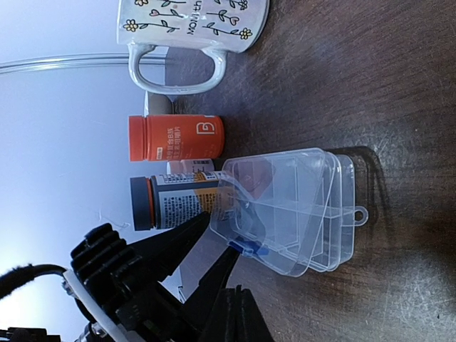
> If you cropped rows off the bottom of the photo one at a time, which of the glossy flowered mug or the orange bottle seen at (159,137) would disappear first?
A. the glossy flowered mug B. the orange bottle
B.
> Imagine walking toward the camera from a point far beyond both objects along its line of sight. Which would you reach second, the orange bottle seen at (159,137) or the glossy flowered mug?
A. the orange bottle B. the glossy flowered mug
B.
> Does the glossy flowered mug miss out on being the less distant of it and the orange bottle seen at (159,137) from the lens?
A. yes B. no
B.
